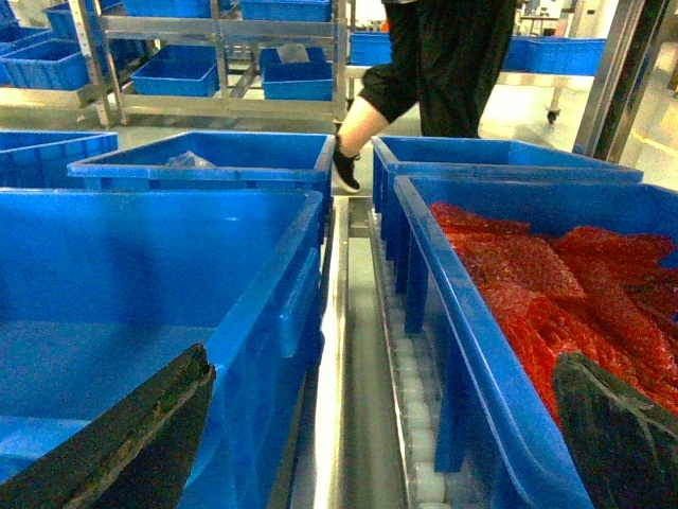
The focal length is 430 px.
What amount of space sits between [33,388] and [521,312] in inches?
18.24

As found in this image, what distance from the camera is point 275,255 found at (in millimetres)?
277

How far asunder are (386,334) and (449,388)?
0.250m

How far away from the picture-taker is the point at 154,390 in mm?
79

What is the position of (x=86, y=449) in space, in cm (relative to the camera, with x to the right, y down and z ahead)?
(-4.0, 2.9, 6.5)

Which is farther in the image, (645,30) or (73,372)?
(645,30)

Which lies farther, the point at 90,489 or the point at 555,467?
the point at 555,467

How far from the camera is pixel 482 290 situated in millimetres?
421

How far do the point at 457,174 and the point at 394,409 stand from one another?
330 millimetres

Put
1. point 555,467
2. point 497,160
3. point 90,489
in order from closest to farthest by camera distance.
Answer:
1. point 90,489
2. point 555,467
3. point 497,160

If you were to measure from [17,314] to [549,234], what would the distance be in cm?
68.7

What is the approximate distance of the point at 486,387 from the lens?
0.172 meters

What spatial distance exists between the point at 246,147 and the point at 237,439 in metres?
0.908

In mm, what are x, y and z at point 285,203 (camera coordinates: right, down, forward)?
(-60, -58, 414)

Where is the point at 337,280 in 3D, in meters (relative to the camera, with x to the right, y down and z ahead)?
(-0.014, 0.025, 0.591)

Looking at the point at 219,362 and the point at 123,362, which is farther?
the point at 123,362

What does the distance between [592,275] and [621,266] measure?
0.065m

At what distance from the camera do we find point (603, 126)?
0.794 meters

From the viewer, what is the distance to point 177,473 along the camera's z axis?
0.272 ft

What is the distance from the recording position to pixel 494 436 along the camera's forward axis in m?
0.156

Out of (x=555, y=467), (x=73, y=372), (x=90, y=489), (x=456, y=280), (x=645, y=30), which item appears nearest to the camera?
(x=90, y=489)

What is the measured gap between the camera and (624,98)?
768 mm

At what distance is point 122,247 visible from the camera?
1.481ft
